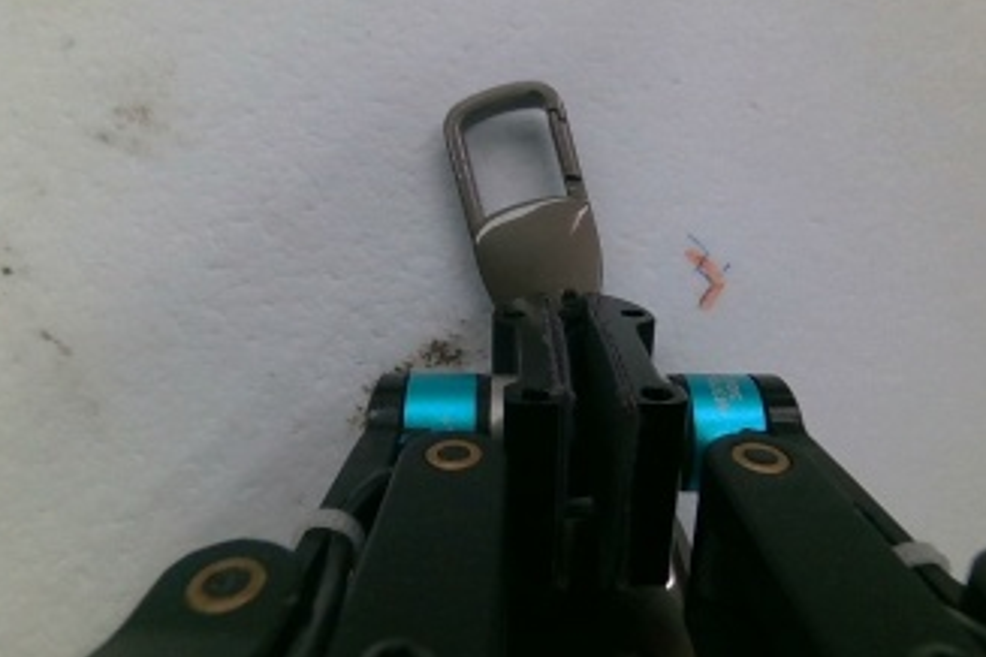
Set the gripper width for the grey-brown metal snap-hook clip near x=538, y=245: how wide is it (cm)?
2.1 cm
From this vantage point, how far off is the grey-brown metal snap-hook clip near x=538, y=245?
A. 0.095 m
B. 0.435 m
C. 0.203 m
A. 0.095 m
